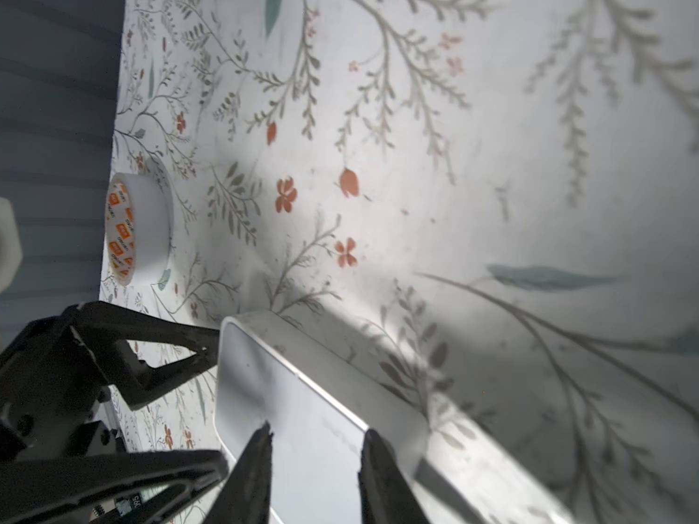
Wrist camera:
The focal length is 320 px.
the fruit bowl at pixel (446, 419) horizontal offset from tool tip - not in view
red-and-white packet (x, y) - no red-and-white packet in view
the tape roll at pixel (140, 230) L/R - left
